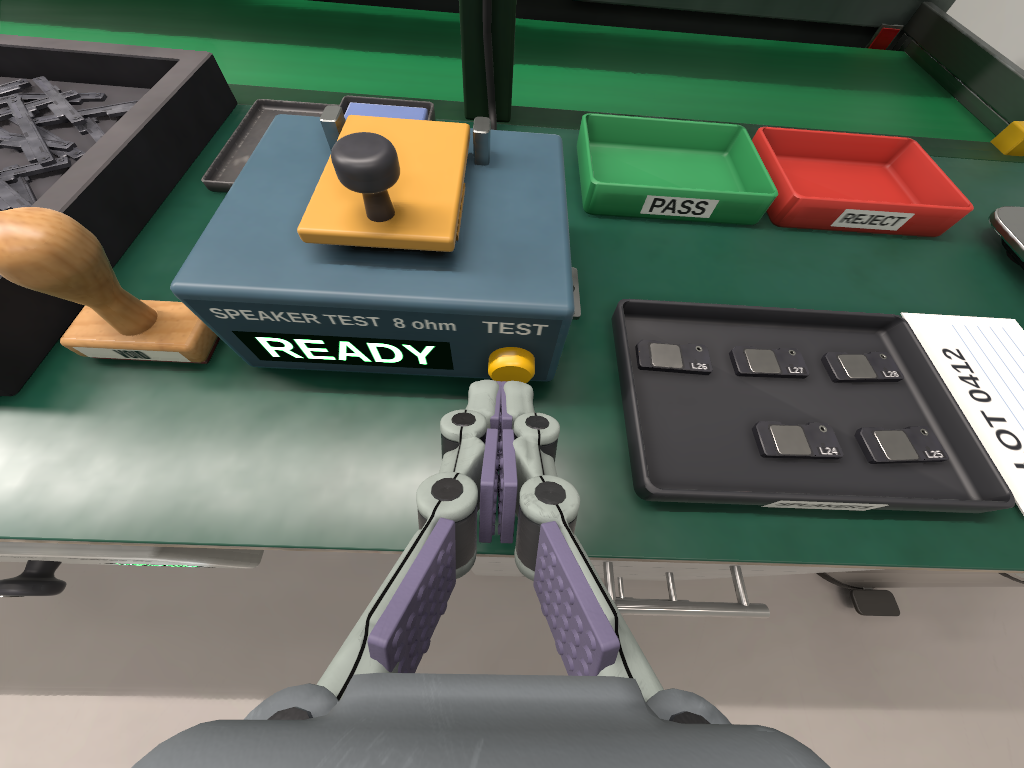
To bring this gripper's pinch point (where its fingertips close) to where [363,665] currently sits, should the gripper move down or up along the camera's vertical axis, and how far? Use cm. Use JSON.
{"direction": "down", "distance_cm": 3.1}

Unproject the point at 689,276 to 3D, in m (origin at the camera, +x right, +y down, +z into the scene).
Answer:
(0.117, -0.071, 0.246)

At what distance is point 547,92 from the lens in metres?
0.378

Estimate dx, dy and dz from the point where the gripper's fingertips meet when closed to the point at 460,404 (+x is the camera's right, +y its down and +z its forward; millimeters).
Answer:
(-22, -5, 53)

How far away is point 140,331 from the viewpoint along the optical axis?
0.182m

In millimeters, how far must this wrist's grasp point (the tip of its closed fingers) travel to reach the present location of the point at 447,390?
65

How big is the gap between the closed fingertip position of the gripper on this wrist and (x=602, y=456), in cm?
6.9

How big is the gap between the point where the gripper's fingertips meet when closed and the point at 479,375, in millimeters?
59

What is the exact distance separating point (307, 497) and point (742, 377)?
0.228 m

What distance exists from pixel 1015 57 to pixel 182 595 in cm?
279.1

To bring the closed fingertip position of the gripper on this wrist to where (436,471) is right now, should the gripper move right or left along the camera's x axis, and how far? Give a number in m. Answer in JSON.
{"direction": "left", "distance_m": 0.031}

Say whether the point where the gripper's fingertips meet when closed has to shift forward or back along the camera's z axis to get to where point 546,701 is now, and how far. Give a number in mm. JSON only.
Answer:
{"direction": "back", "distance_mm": 93}

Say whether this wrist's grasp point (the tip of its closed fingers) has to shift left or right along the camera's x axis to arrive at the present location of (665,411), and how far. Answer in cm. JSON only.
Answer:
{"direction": "right", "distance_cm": 8.4}

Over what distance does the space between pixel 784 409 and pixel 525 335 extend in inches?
5.79

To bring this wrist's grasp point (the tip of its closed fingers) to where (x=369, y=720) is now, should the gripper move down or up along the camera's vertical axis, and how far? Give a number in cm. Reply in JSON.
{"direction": "down", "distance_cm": 2.2}

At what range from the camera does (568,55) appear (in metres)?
0.422

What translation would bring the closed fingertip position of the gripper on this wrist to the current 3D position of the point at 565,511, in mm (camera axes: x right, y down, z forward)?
(17, 14, -52)

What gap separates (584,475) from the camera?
17.8 cm

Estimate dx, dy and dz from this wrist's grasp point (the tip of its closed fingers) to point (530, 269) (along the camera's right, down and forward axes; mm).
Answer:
(12, -64, 19)

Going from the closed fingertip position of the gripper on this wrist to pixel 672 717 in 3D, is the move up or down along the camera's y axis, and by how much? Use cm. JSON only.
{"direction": "down", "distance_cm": 3.0}
